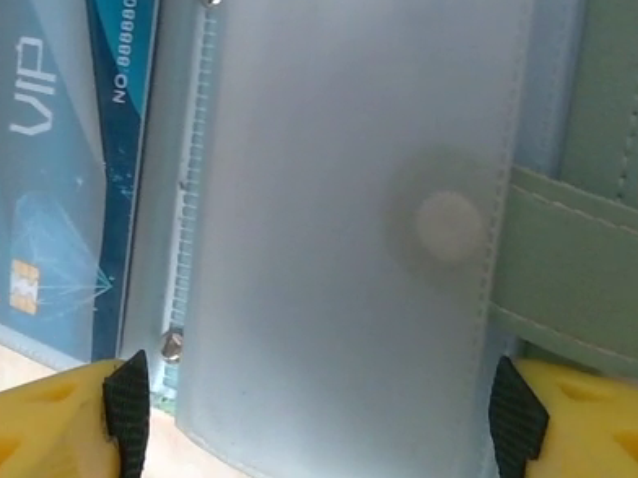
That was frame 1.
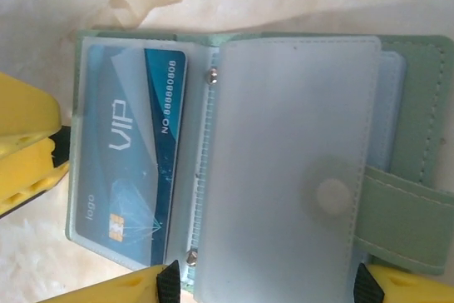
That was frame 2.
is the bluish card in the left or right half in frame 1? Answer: left
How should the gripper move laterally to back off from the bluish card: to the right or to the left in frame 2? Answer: right
